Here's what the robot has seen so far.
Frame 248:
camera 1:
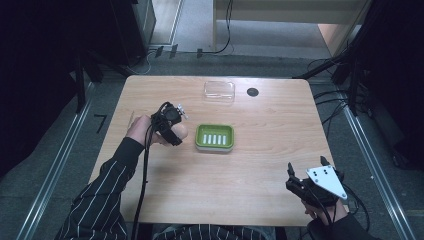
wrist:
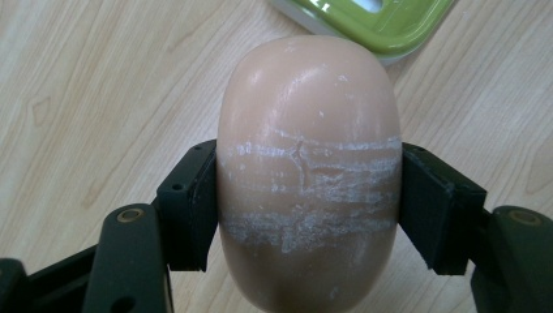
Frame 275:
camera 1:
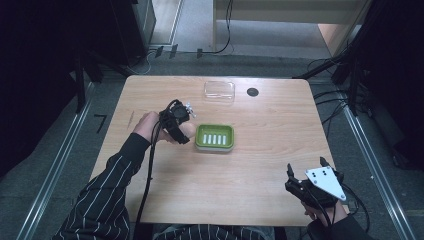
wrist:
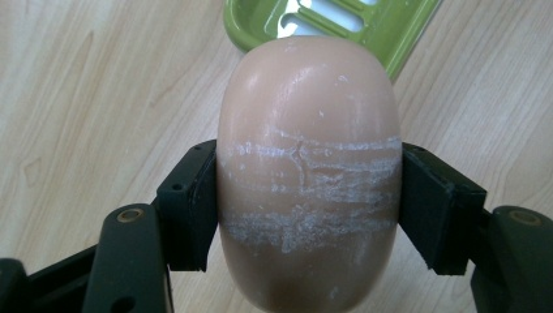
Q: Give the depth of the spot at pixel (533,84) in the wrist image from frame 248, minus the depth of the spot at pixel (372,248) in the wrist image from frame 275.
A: 8.0 cm.
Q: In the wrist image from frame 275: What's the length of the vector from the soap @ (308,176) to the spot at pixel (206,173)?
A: About 2.8 cm.
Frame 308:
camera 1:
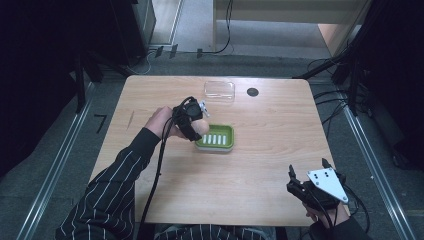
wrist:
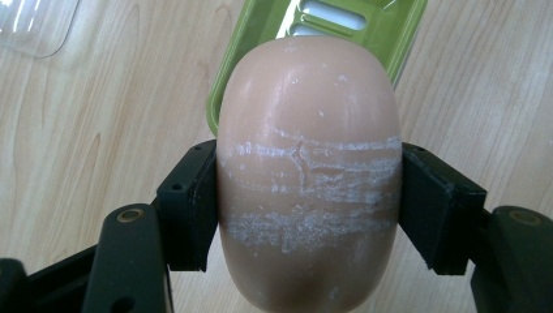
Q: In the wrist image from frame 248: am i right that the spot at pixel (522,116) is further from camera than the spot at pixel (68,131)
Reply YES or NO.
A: NO.
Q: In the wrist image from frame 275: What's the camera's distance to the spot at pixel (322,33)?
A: About 16.4 cm.
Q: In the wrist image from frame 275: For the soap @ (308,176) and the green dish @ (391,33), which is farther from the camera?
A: The green dish.
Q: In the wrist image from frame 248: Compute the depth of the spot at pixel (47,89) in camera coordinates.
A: About 18.5 cm.
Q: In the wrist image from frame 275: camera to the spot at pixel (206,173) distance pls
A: About 7.7 cm.
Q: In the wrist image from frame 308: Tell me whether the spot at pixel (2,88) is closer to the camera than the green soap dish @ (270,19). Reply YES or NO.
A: NO.
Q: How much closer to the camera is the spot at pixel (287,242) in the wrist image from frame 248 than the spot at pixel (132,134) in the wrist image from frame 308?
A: 12.8 cm.
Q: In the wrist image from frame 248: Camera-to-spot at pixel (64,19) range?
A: About 17.8 cm.
